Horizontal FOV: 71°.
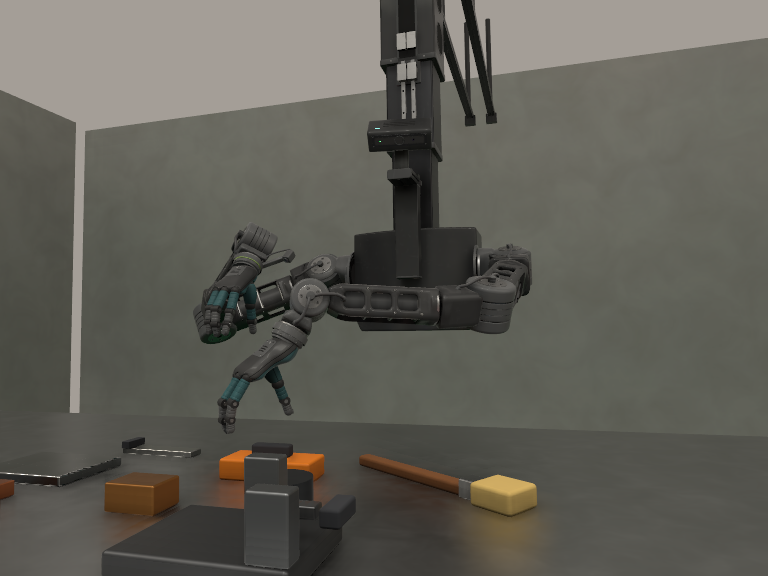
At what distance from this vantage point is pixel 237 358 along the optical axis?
5185 mm

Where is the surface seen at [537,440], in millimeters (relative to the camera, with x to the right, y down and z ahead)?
(283, 281, 999)

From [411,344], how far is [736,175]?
286.1 cm

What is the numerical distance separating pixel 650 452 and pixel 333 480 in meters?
0.527

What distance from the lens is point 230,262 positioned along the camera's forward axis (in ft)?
4.080

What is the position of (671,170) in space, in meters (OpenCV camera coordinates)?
(2.259, -0.923, 4.260)

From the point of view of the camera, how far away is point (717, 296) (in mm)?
4121

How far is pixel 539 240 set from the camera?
4498 mm

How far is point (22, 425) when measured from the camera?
1.246 metres

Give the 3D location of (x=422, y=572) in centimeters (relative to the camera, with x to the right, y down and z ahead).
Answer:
(3.4, 25.0, 47.7)

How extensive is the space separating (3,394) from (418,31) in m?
5.021

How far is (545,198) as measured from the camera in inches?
177.37

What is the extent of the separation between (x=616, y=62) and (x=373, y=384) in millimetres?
3370

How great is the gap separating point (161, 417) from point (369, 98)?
4.214 meters

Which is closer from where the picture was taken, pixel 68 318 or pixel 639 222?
pixel 639 222

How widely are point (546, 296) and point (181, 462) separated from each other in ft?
12.961

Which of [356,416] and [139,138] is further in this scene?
[139,138]

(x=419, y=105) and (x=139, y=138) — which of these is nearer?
(x=419, y=105)

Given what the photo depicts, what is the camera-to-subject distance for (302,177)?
5115 millimetres

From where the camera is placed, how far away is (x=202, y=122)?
5449 millimetres

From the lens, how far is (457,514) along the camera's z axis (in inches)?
24.40

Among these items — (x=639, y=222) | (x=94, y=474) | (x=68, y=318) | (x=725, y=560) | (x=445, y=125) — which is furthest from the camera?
(x=68, y=318)

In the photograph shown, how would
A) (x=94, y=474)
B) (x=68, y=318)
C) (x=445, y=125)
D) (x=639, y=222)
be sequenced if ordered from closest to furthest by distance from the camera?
1. (x=94, y=474)
2. (x=639, y=222)
3. (x=445, y=125)
4. (x=68, y=318)
